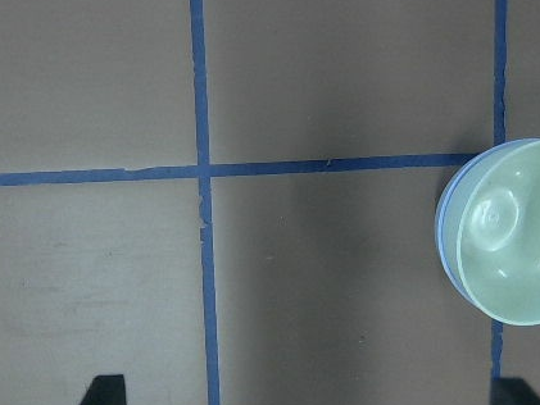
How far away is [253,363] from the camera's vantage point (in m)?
0.511

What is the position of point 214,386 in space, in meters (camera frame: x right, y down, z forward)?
(-0.047, 0.156, 0.510)

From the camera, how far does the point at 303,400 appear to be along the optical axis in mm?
519

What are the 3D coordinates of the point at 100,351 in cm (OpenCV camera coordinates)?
(-14.2, 12.5, 50.0)

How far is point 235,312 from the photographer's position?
19.78 inches

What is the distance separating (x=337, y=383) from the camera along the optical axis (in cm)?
51.8

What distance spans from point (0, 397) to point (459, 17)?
48.9 cm

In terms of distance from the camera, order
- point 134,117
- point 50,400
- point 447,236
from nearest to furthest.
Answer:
point 447,236
point 134,117
point 50,400

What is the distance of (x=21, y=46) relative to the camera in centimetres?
45.7

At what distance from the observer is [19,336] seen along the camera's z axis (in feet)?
1.621

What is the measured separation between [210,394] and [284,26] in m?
0.310

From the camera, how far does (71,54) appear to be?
1.512ft

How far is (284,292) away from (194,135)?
0.492 feet

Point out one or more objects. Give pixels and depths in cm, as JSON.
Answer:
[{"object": "green bowl", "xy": [538, 227], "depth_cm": 48.7}]

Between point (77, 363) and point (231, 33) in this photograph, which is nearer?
point (231, 33)

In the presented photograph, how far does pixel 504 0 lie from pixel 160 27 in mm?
268

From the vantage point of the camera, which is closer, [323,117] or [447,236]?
[447,236]

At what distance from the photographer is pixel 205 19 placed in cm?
46.2
